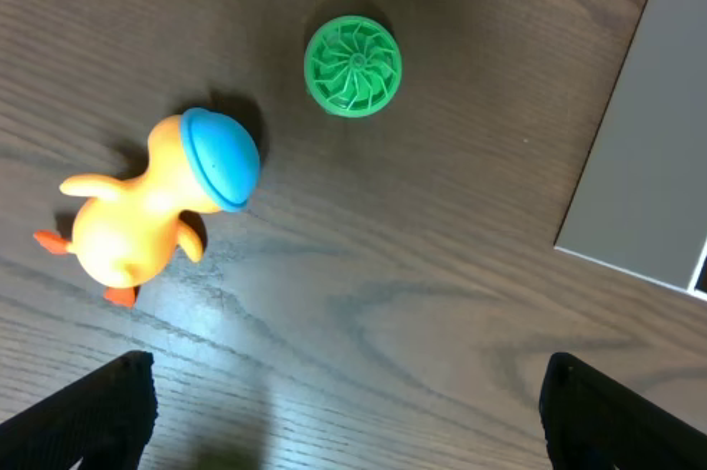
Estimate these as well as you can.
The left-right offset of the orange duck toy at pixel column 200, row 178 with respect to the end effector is 64 mm to the left.
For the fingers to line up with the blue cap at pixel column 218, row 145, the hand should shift 56 mm to the left.
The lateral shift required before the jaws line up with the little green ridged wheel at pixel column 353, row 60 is 7 mm to the right.
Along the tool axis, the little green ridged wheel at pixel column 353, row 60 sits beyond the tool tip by 177 mm.
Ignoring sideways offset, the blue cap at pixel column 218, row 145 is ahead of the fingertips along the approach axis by 137 mm.
